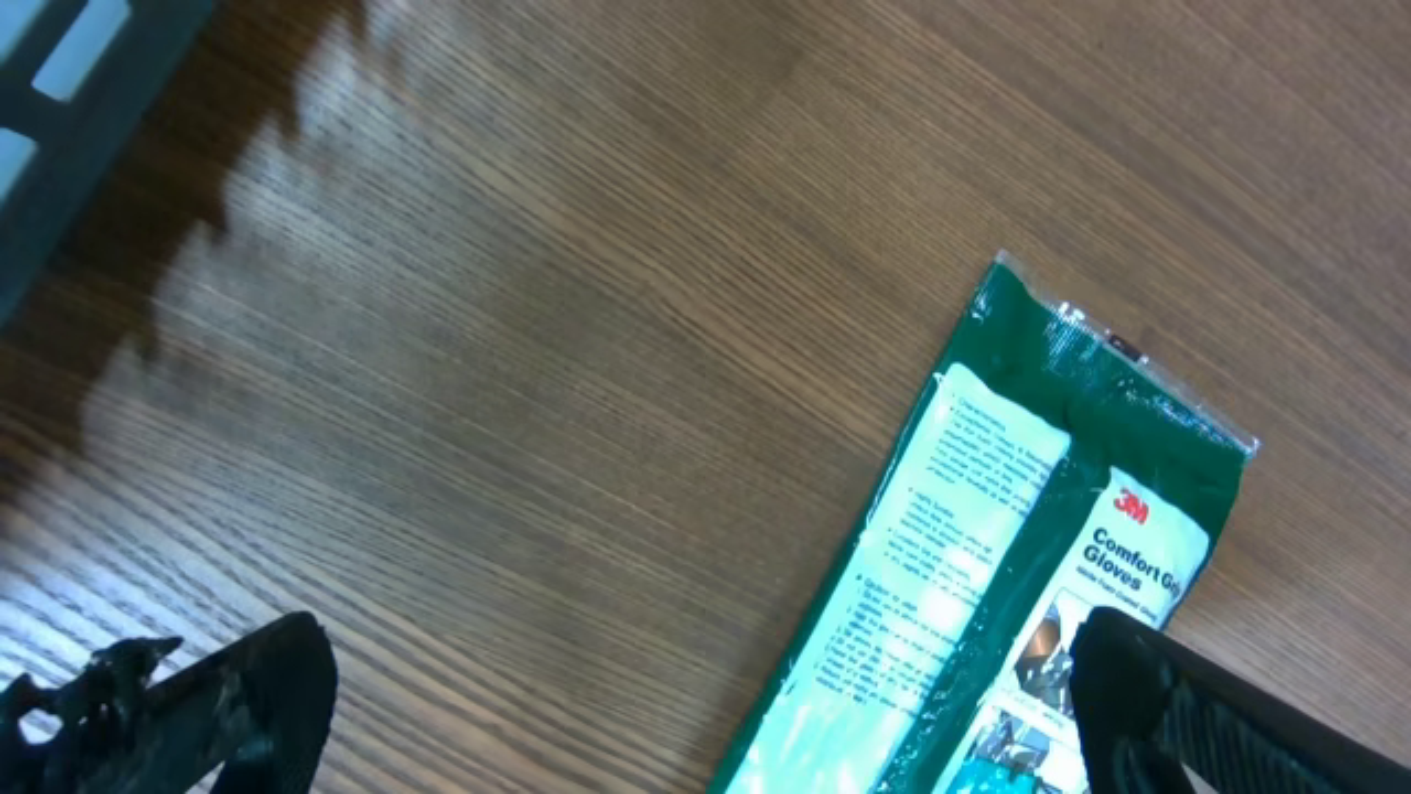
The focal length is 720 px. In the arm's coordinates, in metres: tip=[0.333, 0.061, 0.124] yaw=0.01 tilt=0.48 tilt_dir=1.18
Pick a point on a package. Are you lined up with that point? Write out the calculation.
Package: pixel (1054, 492)
Going straight down, the gripper lands at: (621, 498)
Error right in the picture ≈ 0.150 m
Error up in the picture ≈ -0.001 m
Picture right, in the arm's axes = (cos(yaw), sin(yaw)) = (cos(0.01), sin(0.01)) = (1.000, 0.010)
Picture up, in the arm's axes = (-sin(yaw), cos(yaw)) = (-0.010, 1.000)
Move = error right × picture right + error up × picture up = 0.150 × (1.000, 0.010) + (-0.001) × (-0.010, 1.000) = (0.150, 0.001) m
New position = tip + move = (0.333, 0.061) + (0.150, 0.001) = (0.483, 0.062) m
Length of the move = √(0.150² + 0.001²) = 0.150 m
Lined up (within 0.02 m)? 0.150 ≥ 0.02, so no
